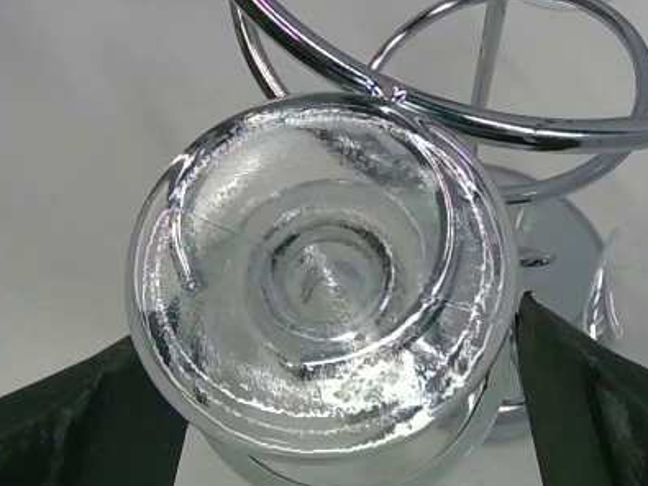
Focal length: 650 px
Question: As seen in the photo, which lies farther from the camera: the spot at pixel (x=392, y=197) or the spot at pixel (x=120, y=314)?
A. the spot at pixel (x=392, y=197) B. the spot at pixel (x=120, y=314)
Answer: B

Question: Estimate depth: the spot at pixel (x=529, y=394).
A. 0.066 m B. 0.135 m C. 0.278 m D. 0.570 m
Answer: B

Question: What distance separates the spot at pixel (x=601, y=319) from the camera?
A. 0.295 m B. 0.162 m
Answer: A

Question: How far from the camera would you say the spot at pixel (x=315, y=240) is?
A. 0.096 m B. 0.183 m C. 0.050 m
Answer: A

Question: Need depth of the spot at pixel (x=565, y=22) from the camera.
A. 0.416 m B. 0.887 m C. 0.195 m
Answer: A

